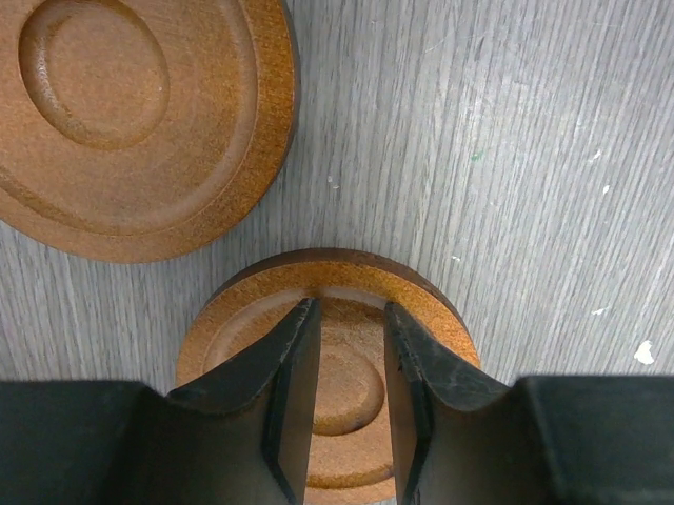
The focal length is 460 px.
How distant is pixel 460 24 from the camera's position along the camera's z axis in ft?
0.406

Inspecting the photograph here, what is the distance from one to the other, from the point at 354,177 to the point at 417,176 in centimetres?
2.0

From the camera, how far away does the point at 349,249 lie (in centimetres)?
15.0

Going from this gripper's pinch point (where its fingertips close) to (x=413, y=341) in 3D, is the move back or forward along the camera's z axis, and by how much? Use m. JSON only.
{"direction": "back", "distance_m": 0.046}

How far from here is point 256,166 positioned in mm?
129

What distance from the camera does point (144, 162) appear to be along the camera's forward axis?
13.4 cm

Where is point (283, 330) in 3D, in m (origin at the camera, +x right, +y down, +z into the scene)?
(-0.013, 0.019, 0.113)

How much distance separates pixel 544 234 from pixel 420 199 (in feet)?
0.141

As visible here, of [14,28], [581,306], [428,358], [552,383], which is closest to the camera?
[552,383]

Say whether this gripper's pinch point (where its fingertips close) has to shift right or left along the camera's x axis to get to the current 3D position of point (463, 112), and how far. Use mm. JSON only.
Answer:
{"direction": "right", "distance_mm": 33}

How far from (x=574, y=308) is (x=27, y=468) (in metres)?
0.163

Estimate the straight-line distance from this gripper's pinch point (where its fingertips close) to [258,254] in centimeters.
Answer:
3.6

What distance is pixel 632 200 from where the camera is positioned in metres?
0.140

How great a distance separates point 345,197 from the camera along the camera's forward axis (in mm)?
145

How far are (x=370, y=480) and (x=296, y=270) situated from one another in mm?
96

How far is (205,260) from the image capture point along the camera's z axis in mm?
156

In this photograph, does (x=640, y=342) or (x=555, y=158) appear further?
(x=640, y=342)

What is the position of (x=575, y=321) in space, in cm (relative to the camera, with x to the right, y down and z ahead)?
(8.5, 2.5, 15.8)

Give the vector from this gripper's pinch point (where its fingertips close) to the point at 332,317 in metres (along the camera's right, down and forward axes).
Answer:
(-0.006, 0.003, 0.003)

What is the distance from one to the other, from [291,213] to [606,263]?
0.107 meters

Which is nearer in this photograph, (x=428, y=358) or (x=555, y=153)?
(x=428, y=358)

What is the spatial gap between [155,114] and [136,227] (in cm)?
3.4

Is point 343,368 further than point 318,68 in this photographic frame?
Yes

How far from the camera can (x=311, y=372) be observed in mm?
123

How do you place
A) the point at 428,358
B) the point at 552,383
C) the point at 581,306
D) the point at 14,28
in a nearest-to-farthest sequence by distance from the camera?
the point at 552,383 < the point at 428,358 < the point at 14,28 < the point at 581,306

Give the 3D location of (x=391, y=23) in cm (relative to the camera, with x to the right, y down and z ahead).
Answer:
(1.5, -6.3, 12.5)

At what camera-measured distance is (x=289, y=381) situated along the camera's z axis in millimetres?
85
